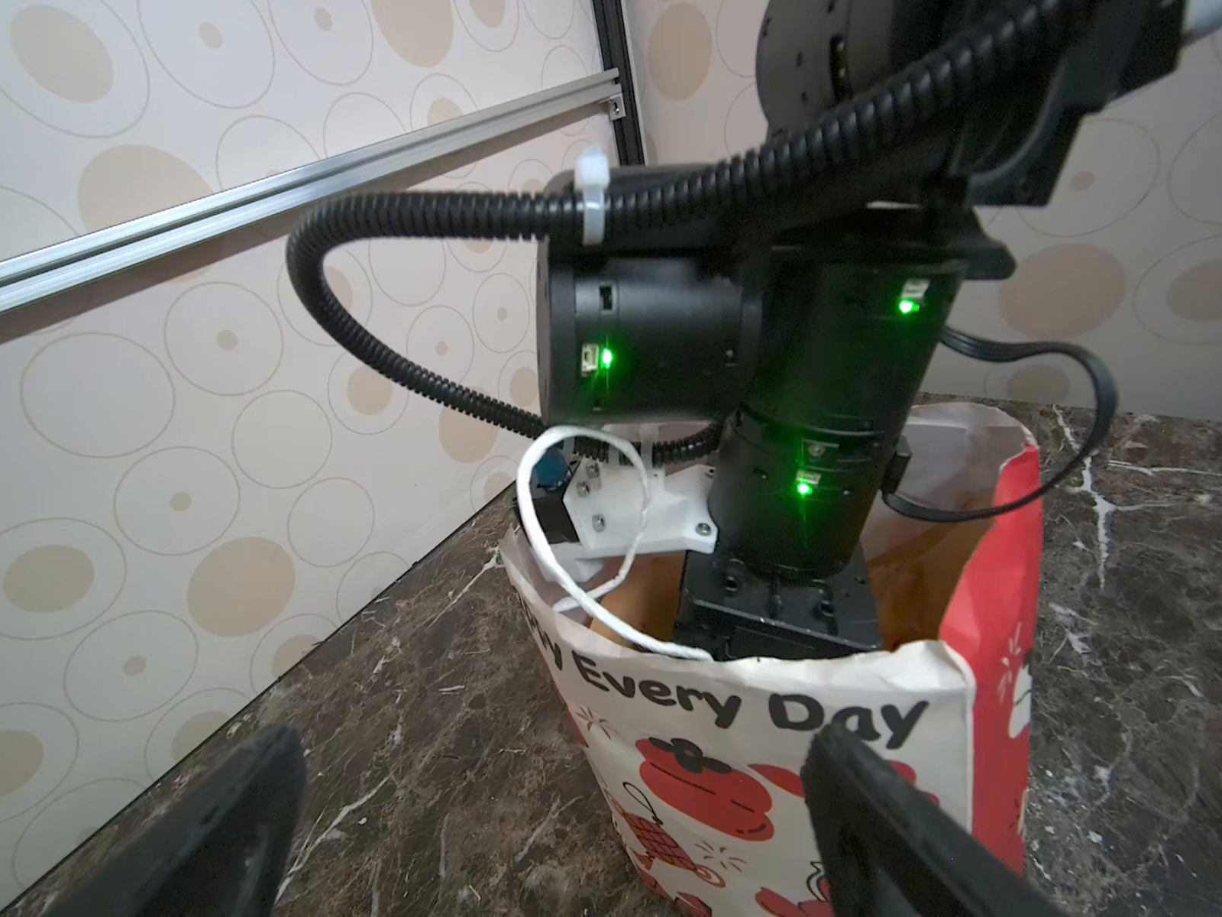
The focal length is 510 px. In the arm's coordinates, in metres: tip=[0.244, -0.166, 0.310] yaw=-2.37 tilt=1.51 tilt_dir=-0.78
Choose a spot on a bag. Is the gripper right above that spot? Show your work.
Bag: pixel (696, 733)
Going straight down, the gripper lands: below the picture
Gap right in the picture ≈ 0.027 m
Gap up in the picture ≈ 0.058 m
Picture right, in the arm's axes = (cos(yaw), sin(yaw)) = (cos(-2.37), sin(-2.37)) = (-0.717, -0.697)
Picture up, in the arm's axes = (-sin(yaw), cos(yaw)) = (0.697, -0.717)
Move = gap right · picture right + gap up · picture up = 0.027 · (-0.717, -0.697) + 0.058 · (0.697, -0.717) = (0.021, -0.060) m
New position = tip + move = (0.244, -0.166) + (0.021, -0.060) = (0.265, -0.226) m
Distance to move = √(0.021² + (-0.060)²) = 0.064 m
Lined up (within 0.02 m)? 0.064 ≥ 0.02, so no
